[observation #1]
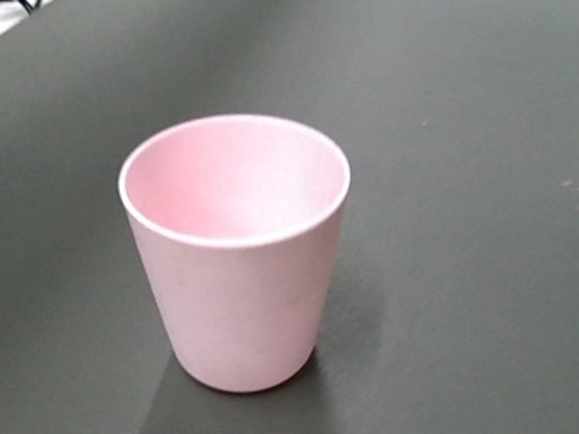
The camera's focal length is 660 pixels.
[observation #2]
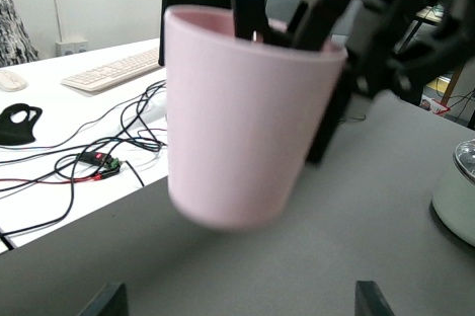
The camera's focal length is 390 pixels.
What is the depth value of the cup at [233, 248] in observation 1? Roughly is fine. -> 19 cm
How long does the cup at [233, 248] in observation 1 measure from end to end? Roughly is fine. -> 10 cm
